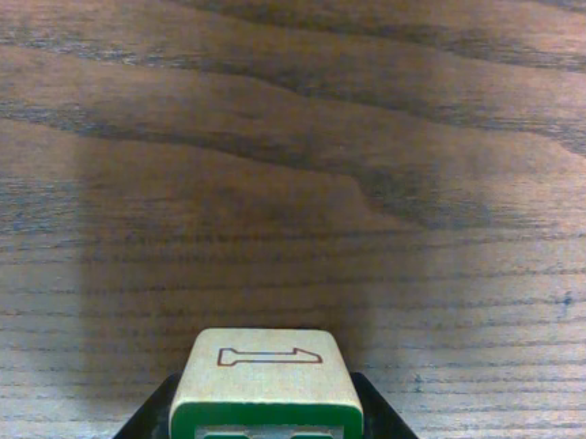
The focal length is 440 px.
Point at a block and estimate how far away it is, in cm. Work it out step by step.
Pixel: (267, 423)
Edge pixels: (171, 409), (360, 409)
Size in the image = 360 − 171 = 189 px
Actual size ≈ 3.0 cm
Depth = focal length × actual size / size in the image = 440 × 3.0 / 189 = 7.0 cm
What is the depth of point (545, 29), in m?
0.089
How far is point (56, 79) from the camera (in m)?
0.086
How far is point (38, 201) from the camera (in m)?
0.090
